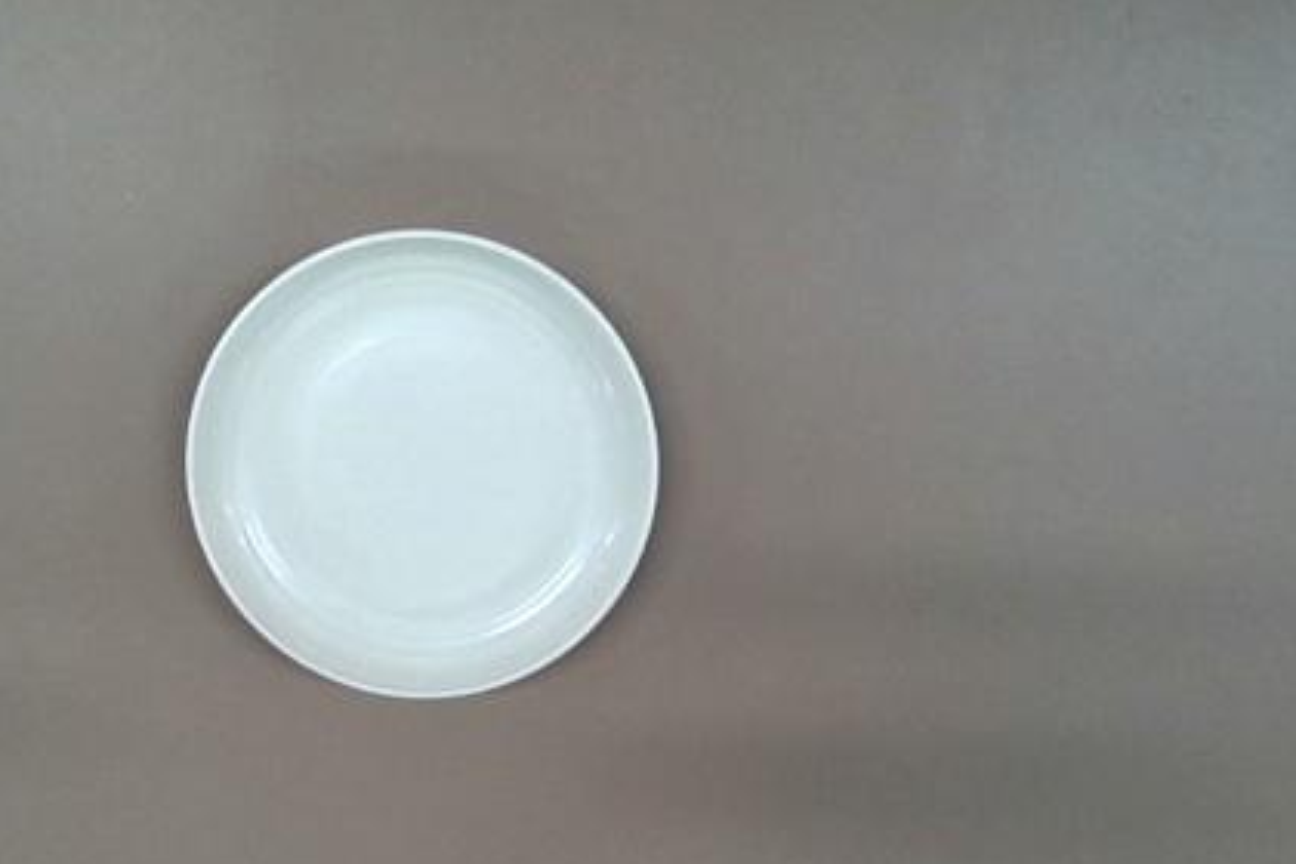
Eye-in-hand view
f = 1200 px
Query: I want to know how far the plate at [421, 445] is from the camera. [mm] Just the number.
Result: 520
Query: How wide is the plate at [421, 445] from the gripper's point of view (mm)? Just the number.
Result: 197
